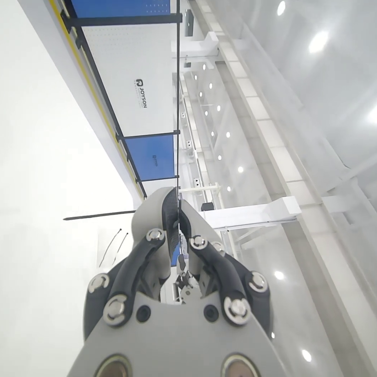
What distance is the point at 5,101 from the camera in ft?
0.568

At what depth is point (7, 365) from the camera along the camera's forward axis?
12.9 centimetres

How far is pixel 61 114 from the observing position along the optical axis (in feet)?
0.956

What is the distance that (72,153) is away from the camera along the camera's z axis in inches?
12.67

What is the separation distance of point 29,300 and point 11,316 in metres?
0.030

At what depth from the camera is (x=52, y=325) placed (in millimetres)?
214

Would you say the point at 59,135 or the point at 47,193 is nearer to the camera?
the point at 47,193

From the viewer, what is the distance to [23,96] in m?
0.203

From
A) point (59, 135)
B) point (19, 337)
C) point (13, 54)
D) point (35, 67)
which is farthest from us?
point (59, 135)

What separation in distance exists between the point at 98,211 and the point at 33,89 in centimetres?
29.3

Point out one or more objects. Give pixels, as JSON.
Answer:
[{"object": "held zip tie", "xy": [177, 106]}]

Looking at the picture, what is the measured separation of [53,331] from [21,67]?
0.379 meters

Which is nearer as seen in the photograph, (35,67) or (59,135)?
(35,67)

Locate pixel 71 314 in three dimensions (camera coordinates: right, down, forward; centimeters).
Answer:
(-20.7, 22.3, 26.3)

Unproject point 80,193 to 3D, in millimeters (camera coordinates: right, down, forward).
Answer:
(-233, 9, 341)

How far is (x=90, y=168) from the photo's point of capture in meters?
0.394

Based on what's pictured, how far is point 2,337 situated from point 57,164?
24.2 centimetres

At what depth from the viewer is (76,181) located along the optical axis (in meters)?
0.330
